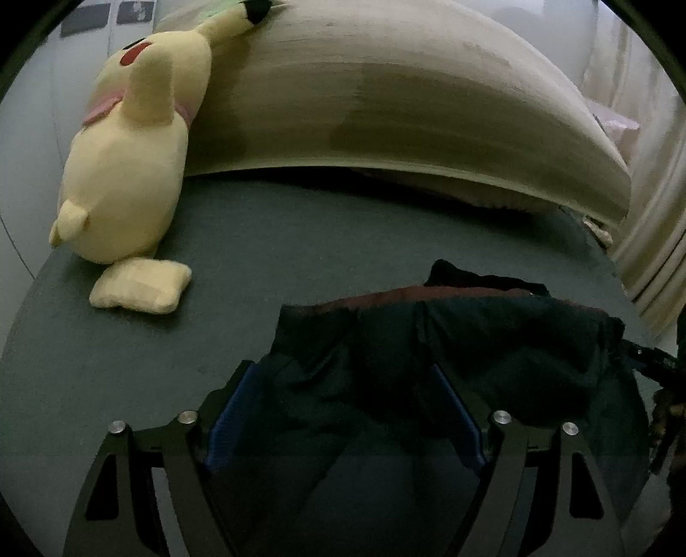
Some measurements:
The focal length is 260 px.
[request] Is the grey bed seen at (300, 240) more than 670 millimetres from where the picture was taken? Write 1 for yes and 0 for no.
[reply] 0
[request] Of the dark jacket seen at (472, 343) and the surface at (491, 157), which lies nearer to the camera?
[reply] dark jacket seen at (472, 343)
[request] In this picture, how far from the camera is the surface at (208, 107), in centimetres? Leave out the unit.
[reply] 24.9
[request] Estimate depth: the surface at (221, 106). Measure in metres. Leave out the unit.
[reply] 0.252
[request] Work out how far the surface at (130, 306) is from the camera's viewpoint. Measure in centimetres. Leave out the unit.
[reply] 17.4
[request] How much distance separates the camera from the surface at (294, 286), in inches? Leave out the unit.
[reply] 9.8
